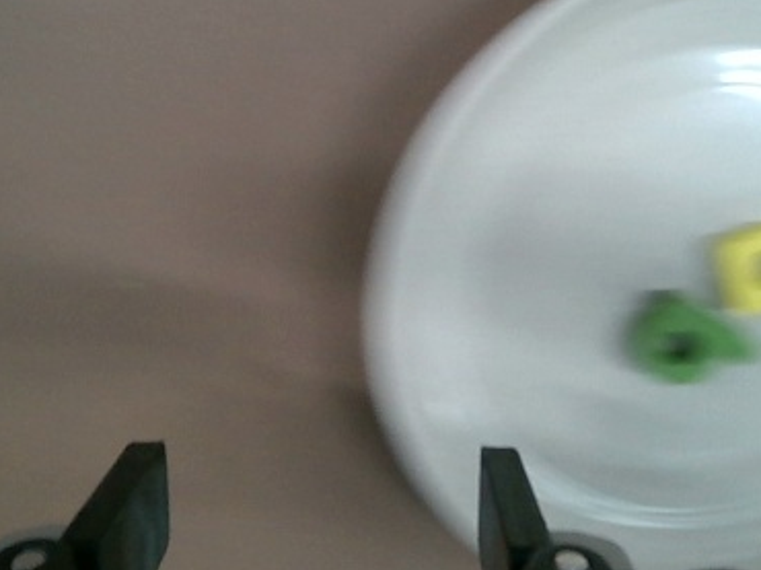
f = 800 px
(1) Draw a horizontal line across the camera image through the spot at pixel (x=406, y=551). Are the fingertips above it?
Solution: Yes.
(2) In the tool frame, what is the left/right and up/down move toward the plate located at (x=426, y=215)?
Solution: 2.4 centimeters to the right, 4.9 centimeters up.
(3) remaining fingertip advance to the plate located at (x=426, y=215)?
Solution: 5.0 centimeters.
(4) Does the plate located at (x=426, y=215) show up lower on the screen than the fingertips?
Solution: No.
